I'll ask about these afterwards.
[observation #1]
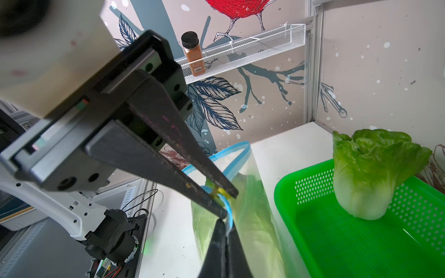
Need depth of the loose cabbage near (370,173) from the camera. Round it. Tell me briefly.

That's 29 cm.

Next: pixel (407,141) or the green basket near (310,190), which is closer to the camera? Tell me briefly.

That's pixel (407,141).

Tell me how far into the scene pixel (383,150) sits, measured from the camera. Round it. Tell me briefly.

Somewhere near 27 cm.

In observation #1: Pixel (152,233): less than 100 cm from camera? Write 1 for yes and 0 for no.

1

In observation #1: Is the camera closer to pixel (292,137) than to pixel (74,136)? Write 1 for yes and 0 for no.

0

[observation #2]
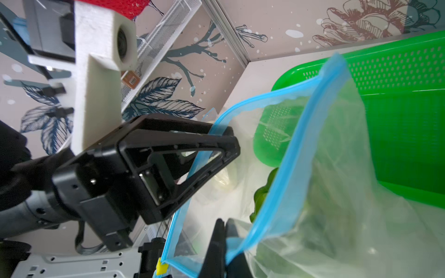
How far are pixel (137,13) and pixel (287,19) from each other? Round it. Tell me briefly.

I get 51 cm.

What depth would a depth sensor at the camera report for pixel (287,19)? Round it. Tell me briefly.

About 55 cm.

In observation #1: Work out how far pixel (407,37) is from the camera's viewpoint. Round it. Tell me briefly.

Looks like 36 cm.

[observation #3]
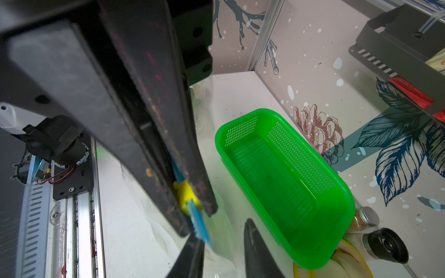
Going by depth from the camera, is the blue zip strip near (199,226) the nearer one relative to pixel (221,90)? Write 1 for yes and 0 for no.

1

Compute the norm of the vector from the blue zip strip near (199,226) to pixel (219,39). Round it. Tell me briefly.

Approximately 76 cm.

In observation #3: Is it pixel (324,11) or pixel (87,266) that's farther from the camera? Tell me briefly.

Pixel (324,11), I'd say.

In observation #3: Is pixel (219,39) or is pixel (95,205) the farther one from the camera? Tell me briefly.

That's pixel (219,39).

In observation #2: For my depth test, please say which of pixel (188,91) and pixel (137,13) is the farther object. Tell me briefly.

The farther one is pixel (188,91).

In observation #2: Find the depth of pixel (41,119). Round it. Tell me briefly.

The depth is 44 cm.

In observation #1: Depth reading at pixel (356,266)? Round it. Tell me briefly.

Somewhere near 30 cm.

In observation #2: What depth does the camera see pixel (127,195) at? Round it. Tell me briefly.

Close to 12 cm.

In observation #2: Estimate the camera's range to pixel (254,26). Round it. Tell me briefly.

Roughly 65 cm from the viewpoint.

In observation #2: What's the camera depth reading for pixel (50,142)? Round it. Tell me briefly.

Close to 46 cm.

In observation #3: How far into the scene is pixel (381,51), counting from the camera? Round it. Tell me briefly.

Roughly 32 cm from the viewpoint.

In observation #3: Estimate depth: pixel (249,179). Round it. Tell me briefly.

Somewhere near 49 cm.

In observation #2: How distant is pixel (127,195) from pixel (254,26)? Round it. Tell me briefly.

Roughly 73 cm in a straight line.

